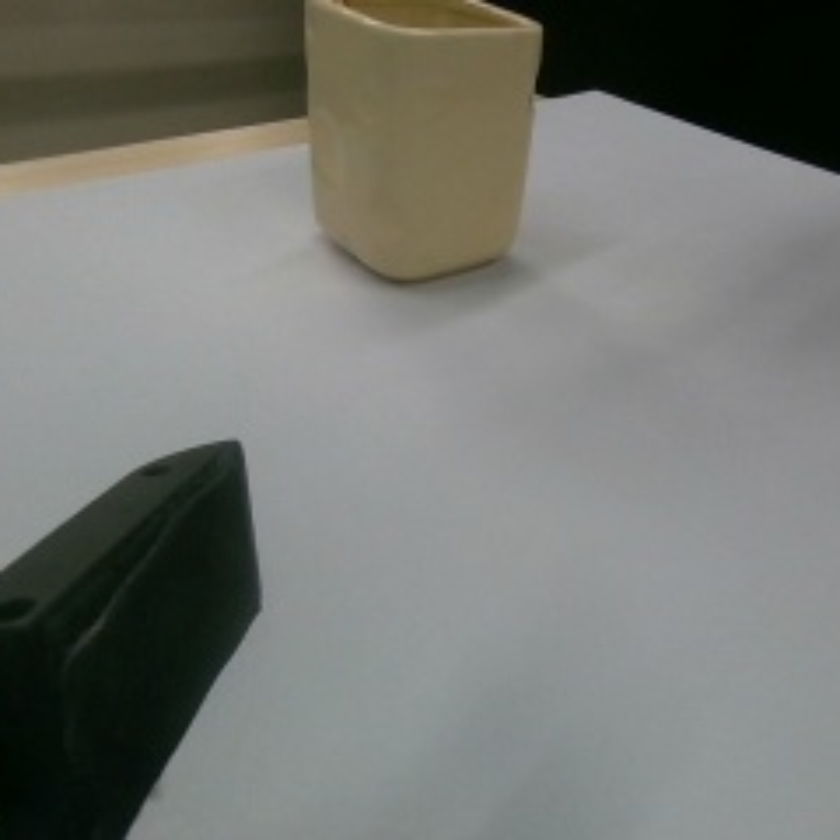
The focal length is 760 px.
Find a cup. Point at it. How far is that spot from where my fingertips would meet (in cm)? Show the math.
Where the fingertips would meet: at (590, 471), depth ≈ 11.4 cm
Cup: at (425, 64), depth ≈ 29.2 cm
Forward = object depth - fingertip depth = 29.2 - 11.4 = 17.8 cm
Right of the fingertips ≈ -4.8 cm
Down from the fingertips ≈ -14.5 cm
Straight-line distance = √(forward² + right² + down²) = √(17.8² + (-4.8)² + (-14.5)²) = 23.5 cm
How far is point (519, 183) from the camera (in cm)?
35.7
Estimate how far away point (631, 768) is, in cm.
18.1
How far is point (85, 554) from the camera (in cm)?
6.4
